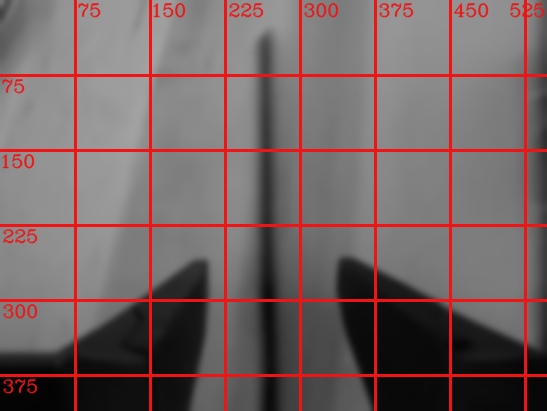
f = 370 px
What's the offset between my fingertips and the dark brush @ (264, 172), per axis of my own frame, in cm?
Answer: left by 0.2cm, up by 2.4cm, forward by 2.8cm
